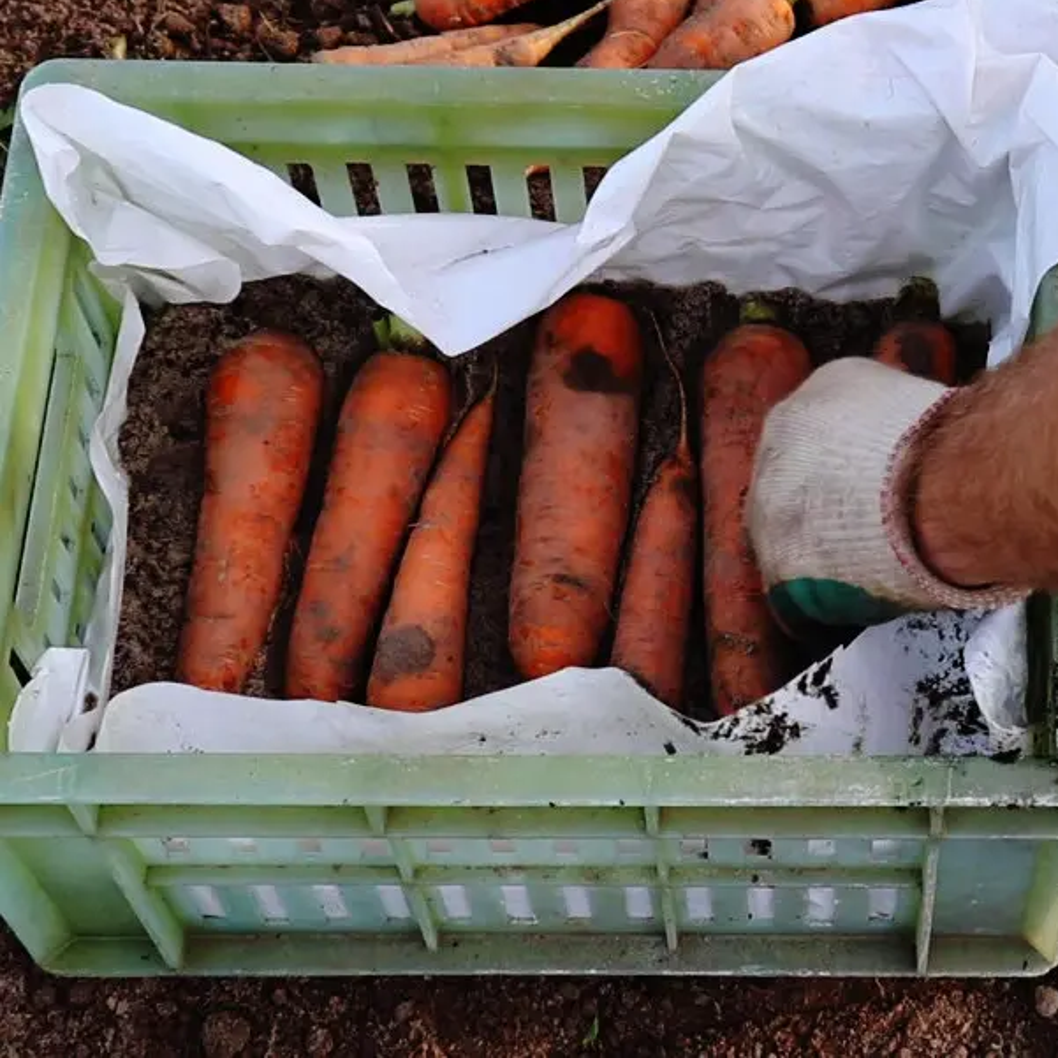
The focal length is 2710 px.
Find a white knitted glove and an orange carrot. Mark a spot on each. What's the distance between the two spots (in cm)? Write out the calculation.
White knitted glove: pixel (847, 499), depth ≈ 99.5 cm
Orange carrot: pixel (726, 488), depth ≈ 111.7 cm
Difference in the image plane ≈ 3.9 cm
Depth difference = 111.7 − 99.5 = 12.2 cm
Distance = √(difference in the image plane² + depth difference²) = √(3.9² + 12.2²) = 12.8 cm
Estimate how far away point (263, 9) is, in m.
1.28
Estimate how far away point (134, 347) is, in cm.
113.3
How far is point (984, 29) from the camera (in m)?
1.06
